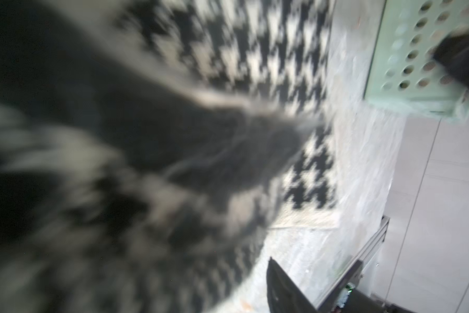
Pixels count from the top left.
[request] How big is the gap between the gripper tips and the mint-green basket at pixel (409, 84)? Report lengths in metres. Roughly is fine. Just the number.
[reply] 0.28
